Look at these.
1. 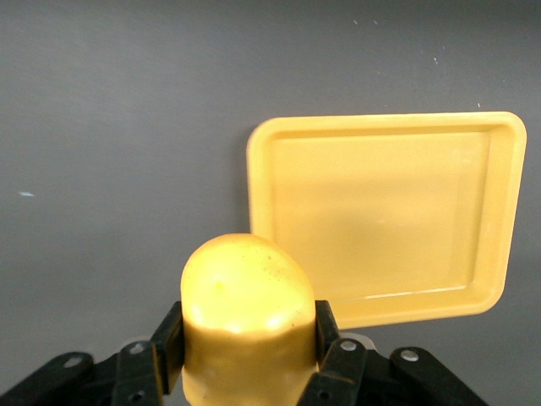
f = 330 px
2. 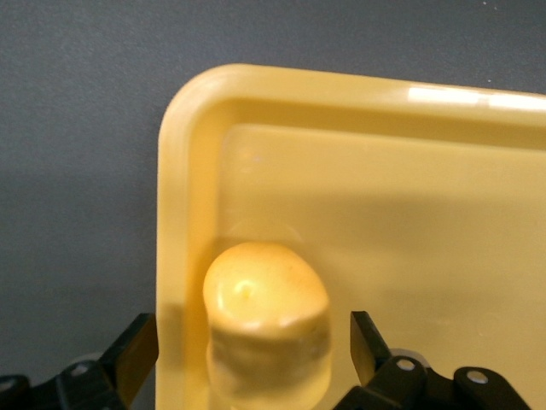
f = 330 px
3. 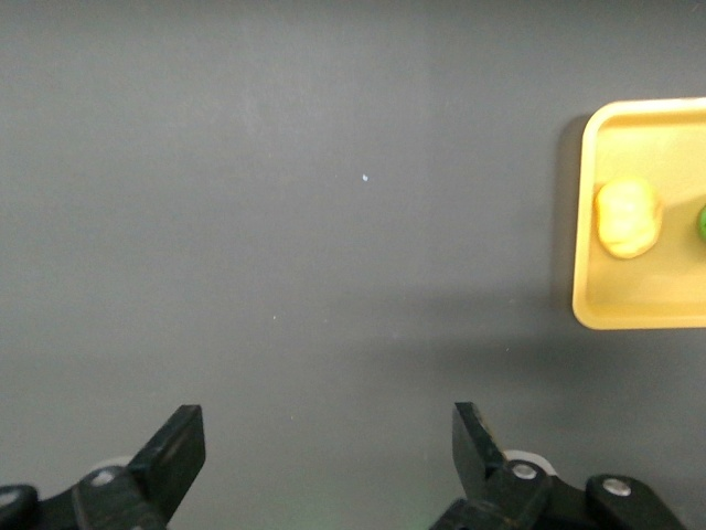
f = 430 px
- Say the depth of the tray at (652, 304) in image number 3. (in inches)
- Approximately 21.1 inches
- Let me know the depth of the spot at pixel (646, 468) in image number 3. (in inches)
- Approximately 23.1 inches
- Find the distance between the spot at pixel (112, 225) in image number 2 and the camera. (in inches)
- Approximately 7.4 inches
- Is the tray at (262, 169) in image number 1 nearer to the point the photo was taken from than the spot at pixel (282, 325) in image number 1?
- No
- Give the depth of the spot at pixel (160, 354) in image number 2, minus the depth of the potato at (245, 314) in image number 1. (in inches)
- 1.6 inches
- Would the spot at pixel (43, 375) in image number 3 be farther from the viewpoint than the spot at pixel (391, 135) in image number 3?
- Yes
